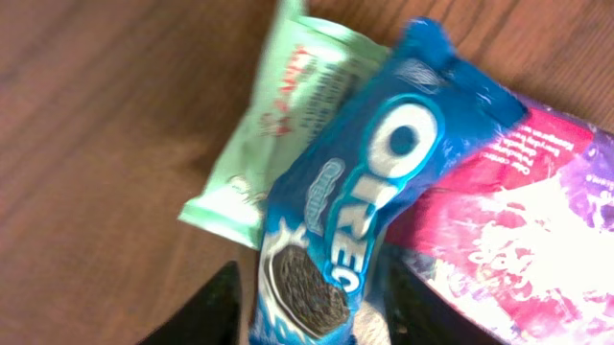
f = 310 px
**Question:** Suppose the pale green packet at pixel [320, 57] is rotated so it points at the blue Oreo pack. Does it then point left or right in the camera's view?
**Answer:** right

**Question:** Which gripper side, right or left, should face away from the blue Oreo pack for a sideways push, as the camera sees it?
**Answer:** left

